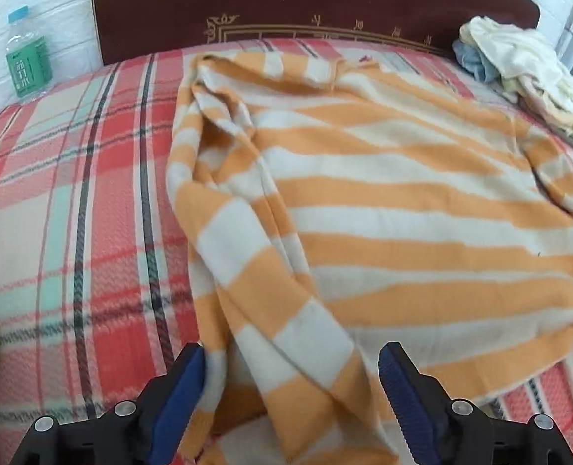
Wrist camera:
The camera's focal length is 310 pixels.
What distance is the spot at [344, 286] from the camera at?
about 0.153 meters

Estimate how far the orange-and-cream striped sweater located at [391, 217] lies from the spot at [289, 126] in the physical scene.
about 0.104 meters

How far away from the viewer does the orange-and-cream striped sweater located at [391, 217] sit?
about 0.188 meters

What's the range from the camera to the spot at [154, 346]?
about 0.135 meters

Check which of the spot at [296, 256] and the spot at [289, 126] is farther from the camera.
the spot at [289, 126]

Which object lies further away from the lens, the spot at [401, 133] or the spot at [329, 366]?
the spot at [401, 133]

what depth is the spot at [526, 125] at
about 0.263 meters

